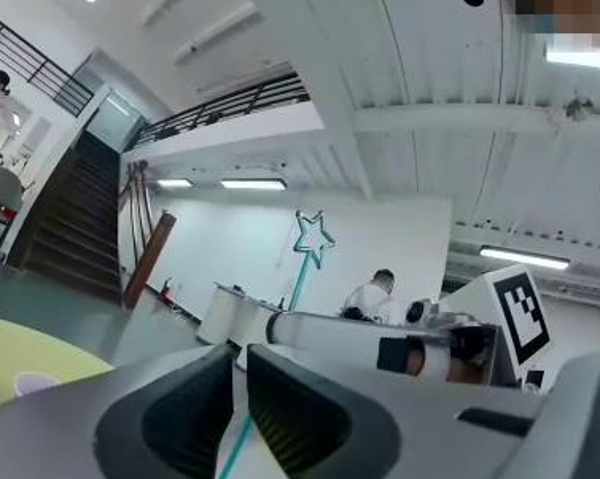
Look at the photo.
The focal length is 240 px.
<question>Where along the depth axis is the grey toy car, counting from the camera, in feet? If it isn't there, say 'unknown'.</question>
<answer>unknown</answer>
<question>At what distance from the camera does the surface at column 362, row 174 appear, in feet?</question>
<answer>It's roughly 8.4 feet from the lens.</answer>
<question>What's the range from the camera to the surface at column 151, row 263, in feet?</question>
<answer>Close to 8.1 feet.</answer>
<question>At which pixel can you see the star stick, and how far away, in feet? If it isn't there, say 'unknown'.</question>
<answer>column 309, row 242, 10.3 feet</answer>
